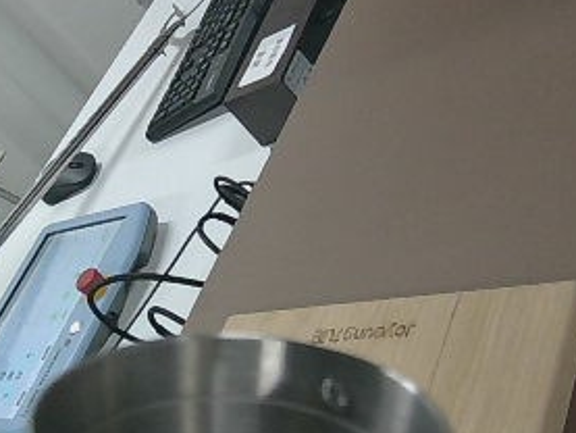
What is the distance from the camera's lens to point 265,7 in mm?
1278

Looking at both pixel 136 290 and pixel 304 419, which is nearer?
pixel 304 419

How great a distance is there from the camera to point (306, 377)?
0.235 metres

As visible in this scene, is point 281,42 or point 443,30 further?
point 281,42

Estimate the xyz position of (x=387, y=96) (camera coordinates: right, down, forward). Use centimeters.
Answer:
(7.3, -8.9, 73.7)

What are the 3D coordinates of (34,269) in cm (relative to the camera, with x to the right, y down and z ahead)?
(-30.2, 6.4, 113.0)

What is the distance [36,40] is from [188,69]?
1432 millimetres

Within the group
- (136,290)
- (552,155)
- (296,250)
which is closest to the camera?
(552,155)

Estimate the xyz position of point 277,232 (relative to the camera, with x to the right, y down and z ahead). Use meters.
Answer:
(-0.008, 0.011, 0.703)

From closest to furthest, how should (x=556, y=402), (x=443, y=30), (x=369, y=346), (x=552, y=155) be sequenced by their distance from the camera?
(x=556, y=402) → (x=369, y=346) → (x=552, y=155) → (x=443, y=30)

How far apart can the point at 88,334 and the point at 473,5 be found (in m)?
0.465

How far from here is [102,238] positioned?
3.479 ft

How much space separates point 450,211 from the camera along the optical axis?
23.68 inches

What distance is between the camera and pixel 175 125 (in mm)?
1192

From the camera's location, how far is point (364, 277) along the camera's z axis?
1.989 feet

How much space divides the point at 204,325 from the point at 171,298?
0.231 metres

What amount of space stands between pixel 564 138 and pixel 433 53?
7.13 inches

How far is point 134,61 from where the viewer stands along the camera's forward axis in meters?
1.495

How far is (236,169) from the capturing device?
1034 mm

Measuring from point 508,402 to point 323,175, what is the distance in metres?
0.294

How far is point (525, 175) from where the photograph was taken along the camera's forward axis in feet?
1.902

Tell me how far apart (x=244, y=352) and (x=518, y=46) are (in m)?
0.489

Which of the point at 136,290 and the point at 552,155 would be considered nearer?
the point at 552,155
